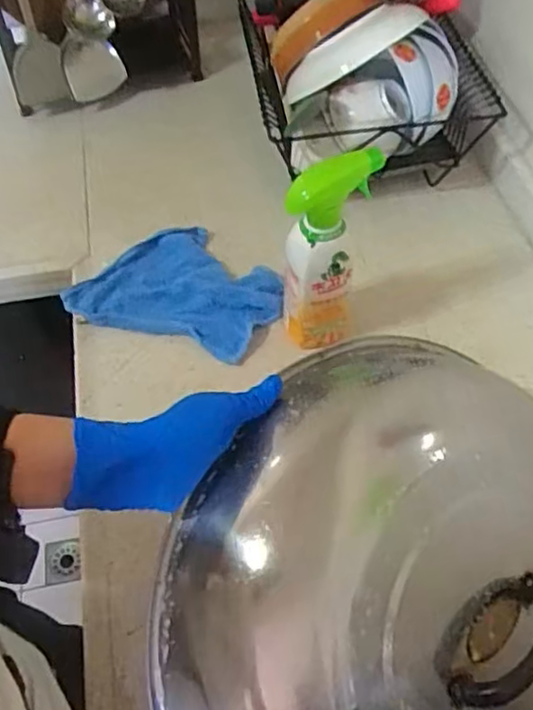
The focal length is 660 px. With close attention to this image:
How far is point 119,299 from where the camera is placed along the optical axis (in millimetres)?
789

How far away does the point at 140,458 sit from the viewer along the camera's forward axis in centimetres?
43.5

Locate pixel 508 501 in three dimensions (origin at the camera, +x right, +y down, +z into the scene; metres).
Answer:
(0.170, 0.104, 0.482)

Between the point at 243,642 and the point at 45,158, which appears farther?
the point at 45,158

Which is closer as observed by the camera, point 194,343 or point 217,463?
point 217,463

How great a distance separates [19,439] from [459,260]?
0.602 m

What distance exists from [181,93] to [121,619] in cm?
77.5

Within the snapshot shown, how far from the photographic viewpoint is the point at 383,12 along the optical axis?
77.6 centimetres

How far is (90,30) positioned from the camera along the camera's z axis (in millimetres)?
927

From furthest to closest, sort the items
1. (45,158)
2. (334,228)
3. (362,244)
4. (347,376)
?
1. (45,158)
2. (362,244)
3. (334,228)
4. (347,376)

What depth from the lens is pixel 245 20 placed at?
963 mm

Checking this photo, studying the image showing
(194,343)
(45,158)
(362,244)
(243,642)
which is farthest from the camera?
(45,158)

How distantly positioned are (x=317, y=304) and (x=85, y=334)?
0.901 feet

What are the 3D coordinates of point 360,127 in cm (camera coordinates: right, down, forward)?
(11.0, -27.0, 79.1)

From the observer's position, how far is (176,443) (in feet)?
1.478

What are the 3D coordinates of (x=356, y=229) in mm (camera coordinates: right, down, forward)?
(116, -164, 867)

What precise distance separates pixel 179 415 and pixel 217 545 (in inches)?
3.94

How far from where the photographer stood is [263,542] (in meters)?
0.474

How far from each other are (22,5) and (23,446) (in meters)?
0.777

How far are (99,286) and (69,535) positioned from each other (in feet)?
2.607

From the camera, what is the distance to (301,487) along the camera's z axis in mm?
468

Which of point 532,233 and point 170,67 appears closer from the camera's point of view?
point 532,233

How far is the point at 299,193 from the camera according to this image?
23.63 inches
